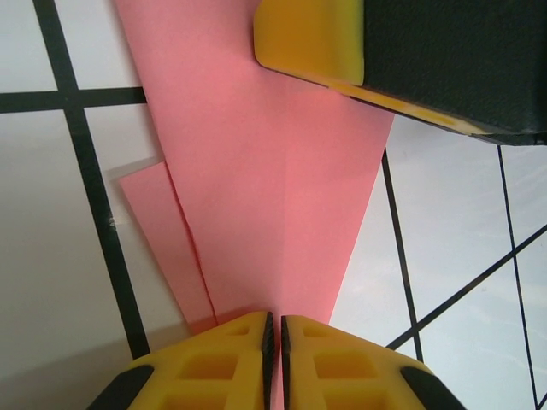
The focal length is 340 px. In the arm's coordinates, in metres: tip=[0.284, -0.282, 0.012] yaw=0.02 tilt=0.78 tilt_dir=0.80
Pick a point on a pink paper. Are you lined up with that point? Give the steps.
Pink paper: at (147, 188)
Spot straight below the gripper: (266, 325)
Offset right in the image ≈ -0.034 m
Offset up in the image ≈ 0.038 m
Image right, in the arm's axes = (cos(yaw), sin(yaw)) = (cos(0.02), sin(0.02)) = (1.000, 0.020)
Image up, in the arm's axes = (-sin(yaw), cos(yaw)) = (-0.020, 1.000)
Move = offset right × image right + offset up × image up = -0.034 × (1.000, 0.020) + 0.038 × (-0.020, 1.000) = (-0.035, 0.037) m
New position = tip + move = (0.284, -0.282) + (-0.035, 0.037) = (0.249, -0.245) m
Length of the move = √((-0.035)² + 0.037²) = 0.051 m
Lined up (within 0.02 m)? 0.051 ≥ 0.02, so no
